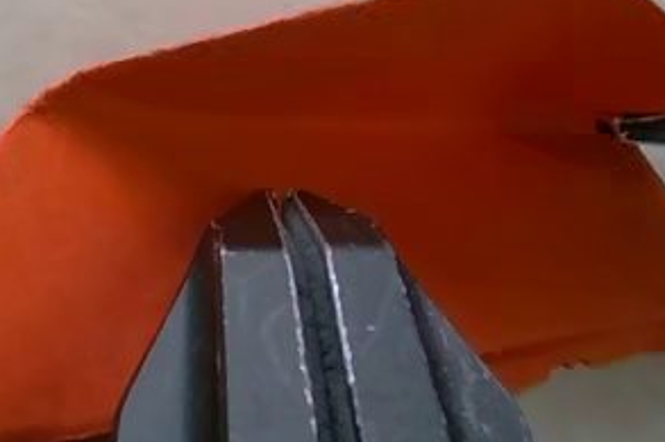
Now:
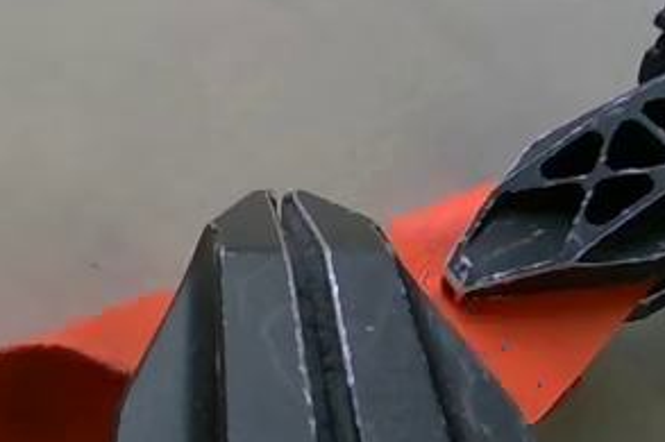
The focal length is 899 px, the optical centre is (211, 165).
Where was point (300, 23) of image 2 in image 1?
out of view
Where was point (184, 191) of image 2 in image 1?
hidden
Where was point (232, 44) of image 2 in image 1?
out of view
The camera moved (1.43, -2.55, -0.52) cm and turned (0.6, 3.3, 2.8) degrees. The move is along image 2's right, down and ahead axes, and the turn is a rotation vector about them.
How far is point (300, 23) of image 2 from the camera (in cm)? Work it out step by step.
In image 1: out of view, so can't triangulate
Depth by eye ~ 20.0 cm
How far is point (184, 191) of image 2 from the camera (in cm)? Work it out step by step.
In image 1: hidden, so can't triangulate
Depth by eye ~ 15.7 cm
